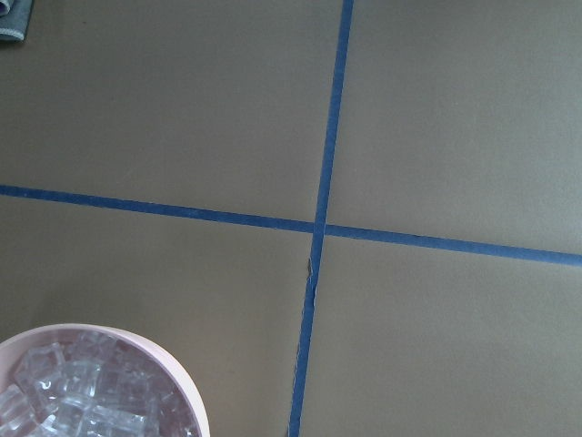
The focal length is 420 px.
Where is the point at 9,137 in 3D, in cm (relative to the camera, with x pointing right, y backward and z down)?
(-28.3, -41.9, -8.0)

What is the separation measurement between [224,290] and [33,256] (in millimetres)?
190

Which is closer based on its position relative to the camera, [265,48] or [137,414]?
[137,414]

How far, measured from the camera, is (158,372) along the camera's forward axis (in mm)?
337

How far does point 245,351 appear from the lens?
1.260 ft

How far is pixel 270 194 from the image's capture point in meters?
0.398

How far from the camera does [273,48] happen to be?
41.2 centimetres

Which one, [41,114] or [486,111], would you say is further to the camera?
[41,114]

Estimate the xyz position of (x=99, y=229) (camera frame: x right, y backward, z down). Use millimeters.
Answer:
(-185, -404, 12)

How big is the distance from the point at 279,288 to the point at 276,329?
0.037m

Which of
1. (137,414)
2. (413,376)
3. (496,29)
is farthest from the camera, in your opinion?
(496,29)

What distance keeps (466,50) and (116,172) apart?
1.168 ft

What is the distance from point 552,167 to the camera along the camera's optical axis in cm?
38.5

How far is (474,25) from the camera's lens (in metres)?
0.402

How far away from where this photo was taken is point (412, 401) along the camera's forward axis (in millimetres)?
372

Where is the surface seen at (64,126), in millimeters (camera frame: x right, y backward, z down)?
(-226, -417, -90)

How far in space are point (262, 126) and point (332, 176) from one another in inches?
3.27

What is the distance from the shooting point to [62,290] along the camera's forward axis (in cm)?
40.0

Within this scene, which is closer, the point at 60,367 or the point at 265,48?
the point at 60,367

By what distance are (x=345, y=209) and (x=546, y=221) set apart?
18.1cm

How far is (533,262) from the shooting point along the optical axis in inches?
14.86

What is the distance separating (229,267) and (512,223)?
0.262 meters

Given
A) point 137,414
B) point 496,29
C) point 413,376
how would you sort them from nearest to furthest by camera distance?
point 137,414 → point 413,376 → point 496,29
